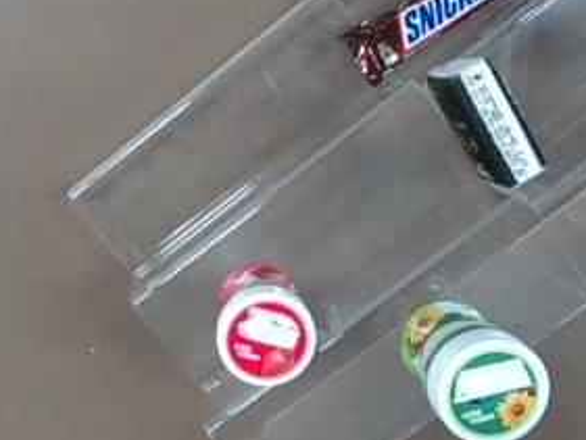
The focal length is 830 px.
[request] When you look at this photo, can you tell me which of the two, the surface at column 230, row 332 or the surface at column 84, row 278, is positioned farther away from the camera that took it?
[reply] surface at column 84, row 278
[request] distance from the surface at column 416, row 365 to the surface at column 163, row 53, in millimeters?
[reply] 273
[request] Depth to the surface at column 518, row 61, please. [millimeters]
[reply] 593
